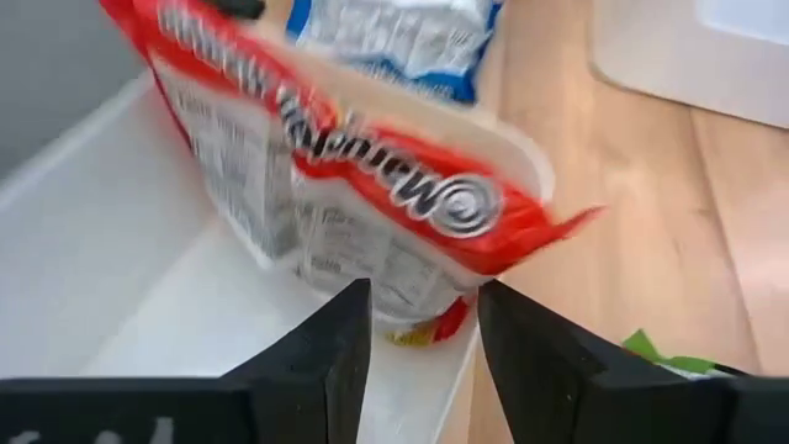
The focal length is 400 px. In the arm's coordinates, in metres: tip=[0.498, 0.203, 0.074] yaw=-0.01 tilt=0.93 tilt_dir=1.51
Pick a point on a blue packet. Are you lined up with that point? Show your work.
Blue packet: pixel (412, 43)
Spot straight below the gripper: (402, 362)
Gap right in the picture ≈ 0.006 m
Gap up in the picture ≈ 0.191 m
Picture right, in the arm's axes = (cos(yaw), sin(yaw)) = (cos(-0.01), sin(-0.01)) = (1.000, -0.010)
Picture up, in the arm's axes = (-sin(yaw), cos(yaw)) = (0.010, 1.000)
Move = gap right · picture right + gap up · picture up = 0.006 · (1.000, -0.010) + 0.191 · (0.010, 1.000) = (0.008, 0.191) m
New position = tip + move = (0.498, 0.203) + (0.008, 0.191) = (0.506, 0.394) m
Distance to move = √(0.008² + 0.191²) = 0.191 m
Lined up (within 0.02 m)? 0.191 ≥ 0.02, so no
